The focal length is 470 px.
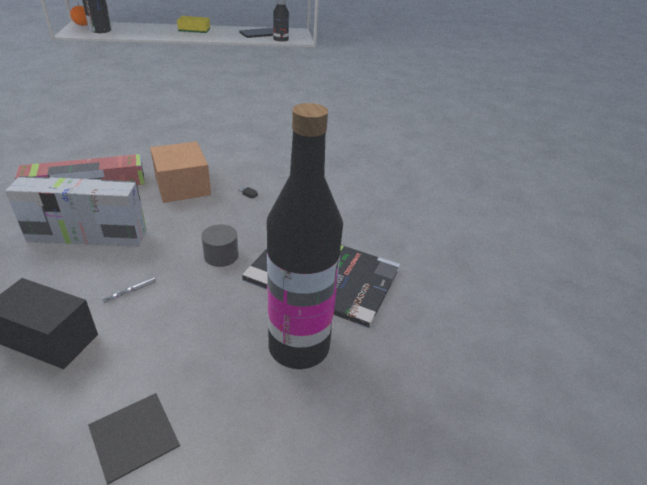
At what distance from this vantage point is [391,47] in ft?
5.365

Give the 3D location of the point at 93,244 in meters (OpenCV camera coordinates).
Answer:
(-0.344, 0.003, 0.700)

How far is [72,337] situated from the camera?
527mm

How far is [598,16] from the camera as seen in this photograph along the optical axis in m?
2.287

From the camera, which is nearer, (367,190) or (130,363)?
(130,363)

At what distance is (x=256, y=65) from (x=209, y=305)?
0.983 m

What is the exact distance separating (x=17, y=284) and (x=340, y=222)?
38.9cm

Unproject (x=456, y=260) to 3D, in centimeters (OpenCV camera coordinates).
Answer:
(20.6, 2.8, 72.5)

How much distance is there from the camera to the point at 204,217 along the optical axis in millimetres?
774

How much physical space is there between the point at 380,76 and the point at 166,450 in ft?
3.948

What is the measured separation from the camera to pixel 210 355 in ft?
1.822

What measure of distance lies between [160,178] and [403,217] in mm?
414

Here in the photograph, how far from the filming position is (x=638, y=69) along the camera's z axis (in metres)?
1.615

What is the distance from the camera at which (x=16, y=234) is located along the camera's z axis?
70.7 cm

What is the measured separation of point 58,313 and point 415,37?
163.6cm

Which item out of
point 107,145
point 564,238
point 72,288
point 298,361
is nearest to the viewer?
point 298,361

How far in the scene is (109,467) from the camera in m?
0.443

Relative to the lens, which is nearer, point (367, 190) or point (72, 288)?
point (72, 288)

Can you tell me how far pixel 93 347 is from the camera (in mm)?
553

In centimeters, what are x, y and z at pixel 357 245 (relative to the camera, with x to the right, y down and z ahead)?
(5.4, 0.4, 74.0)

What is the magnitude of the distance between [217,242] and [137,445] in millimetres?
284

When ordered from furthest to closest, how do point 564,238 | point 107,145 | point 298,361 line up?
point 107,145
point 564,238
point 298,361
